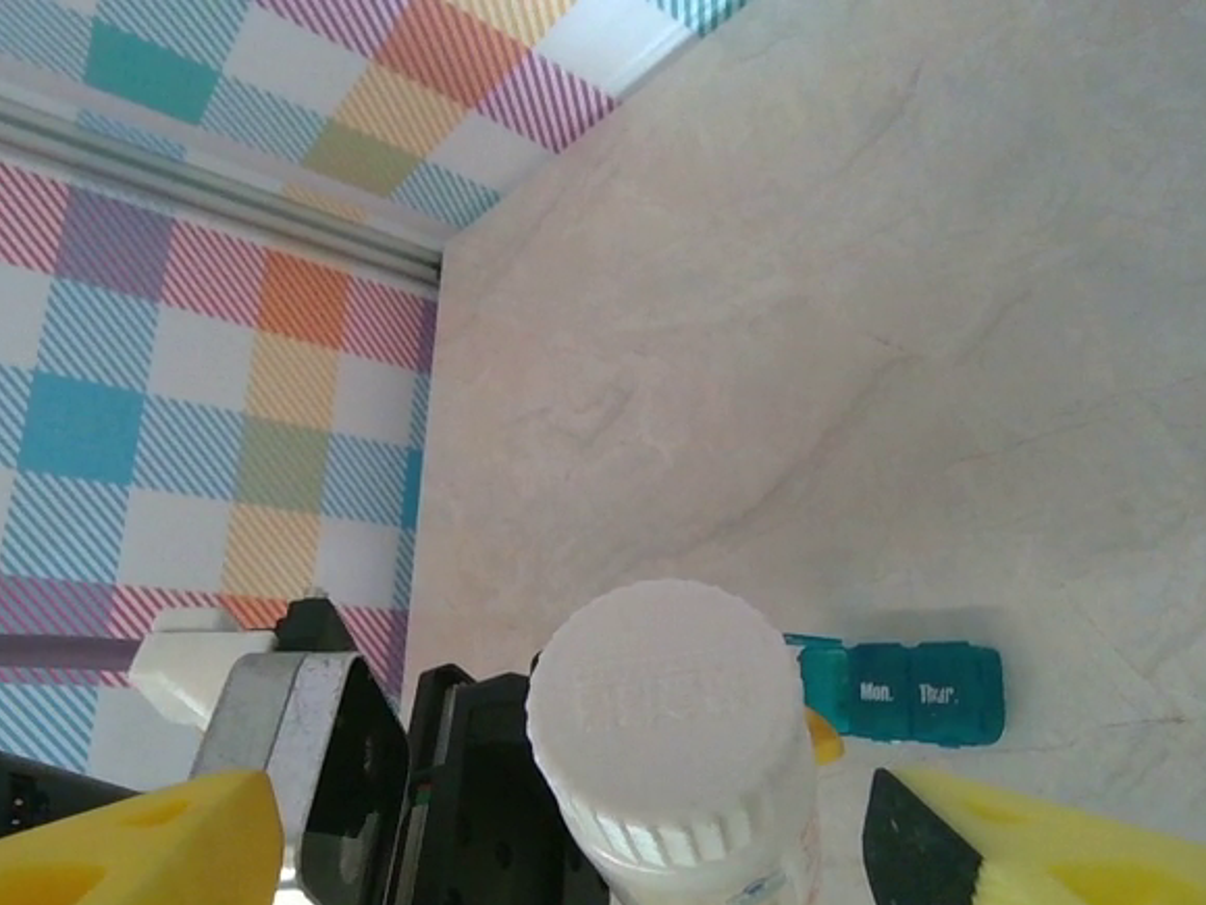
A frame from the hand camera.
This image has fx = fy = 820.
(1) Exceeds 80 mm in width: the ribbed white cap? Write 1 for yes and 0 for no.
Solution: 0
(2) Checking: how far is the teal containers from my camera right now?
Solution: 332 mm
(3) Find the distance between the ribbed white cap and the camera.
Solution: 115 mm
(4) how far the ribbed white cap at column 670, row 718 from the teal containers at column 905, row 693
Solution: 255 mm
